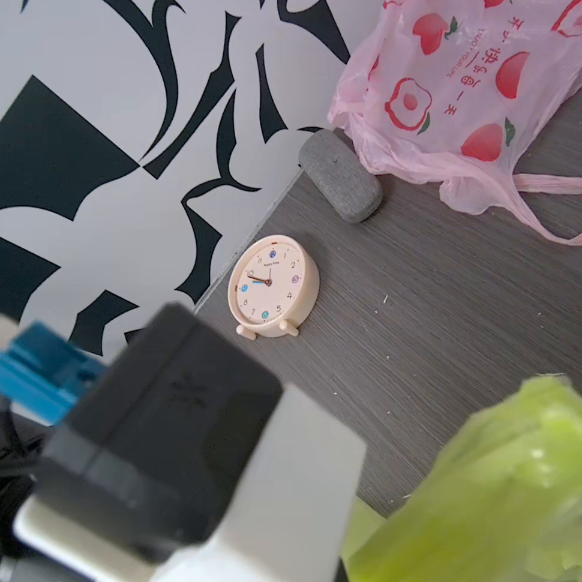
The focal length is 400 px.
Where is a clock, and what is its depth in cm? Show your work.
Pixel: (272, 293)
Endpoints: (269, 236), (277, 336)
Size in the image = sqrt((277 - 269)^2 + (336 - 236)^2) = 100 px
Physical size ≈ 13.1 cm
Distance from the camera = focal length * physical size / size in the image = 400 * 13.1 / 100 = 52.4 cm
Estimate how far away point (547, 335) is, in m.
0.379
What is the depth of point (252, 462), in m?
0.065
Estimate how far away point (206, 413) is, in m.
0.064
